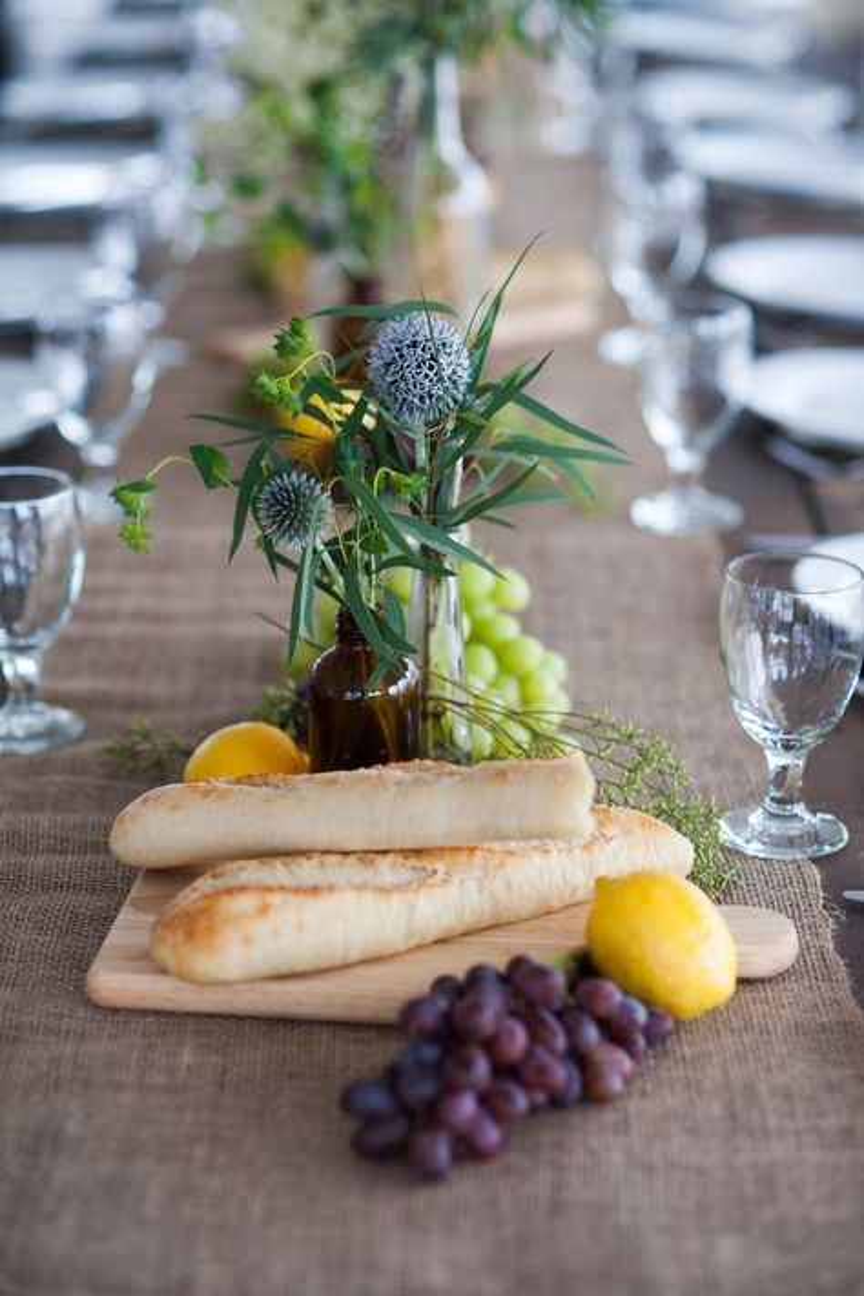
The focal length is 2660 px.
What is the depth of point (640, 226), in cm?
252.7
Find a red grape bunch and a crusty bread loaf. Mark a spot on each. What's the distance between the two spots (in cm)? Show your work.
Red grape bunch: at (498, 1058), depth ≈ 113.6 cm
Crusty bread loaf: at (389, 899), depth ≈ 123.8 cm
Gap in the image plane ≈ 7.6 cm
Depth gap = 123.8 - 113.6 = 10.2 cm
Total distance = √(gap in the image plane² + depth gap²) = √(7.6² + 10.2²) = 12.7 cm
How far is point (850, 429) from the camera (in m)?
1.988
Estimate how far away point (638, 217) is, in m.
2.533
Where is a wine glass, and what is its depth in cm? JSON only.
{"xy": [97, 380], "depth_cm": 193.5}
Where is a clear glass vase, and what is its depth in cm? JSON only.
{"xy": [442, 635], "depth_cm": 141.0}
